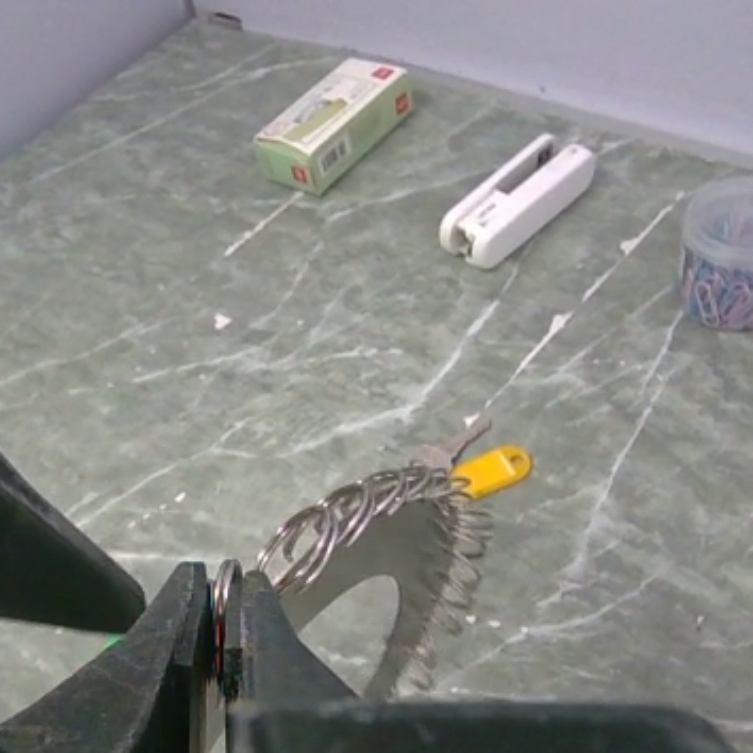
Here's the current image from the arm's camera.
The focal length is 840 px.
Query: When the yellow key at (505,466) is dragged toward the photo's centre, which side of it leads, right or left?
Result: left
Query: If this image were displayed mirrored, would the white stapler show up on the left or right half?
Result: left
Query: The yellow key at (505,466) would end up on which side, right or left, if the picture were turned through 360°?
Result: right
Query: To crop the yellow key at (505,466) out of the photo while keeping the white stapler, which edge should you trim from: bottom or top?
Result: bottom
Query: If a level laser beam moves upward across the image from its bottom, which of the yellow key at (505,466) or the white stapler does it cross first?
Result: the yellow key
